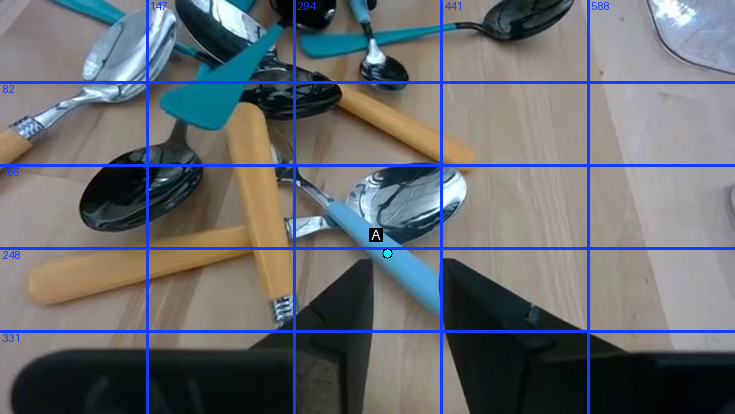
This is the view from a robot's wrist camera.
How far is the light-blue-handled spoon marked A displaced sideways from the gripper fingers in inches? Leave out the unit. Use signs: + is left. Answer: +0.1
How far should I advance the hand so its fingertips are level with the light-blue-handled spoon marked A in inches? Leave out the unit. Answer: 2.1
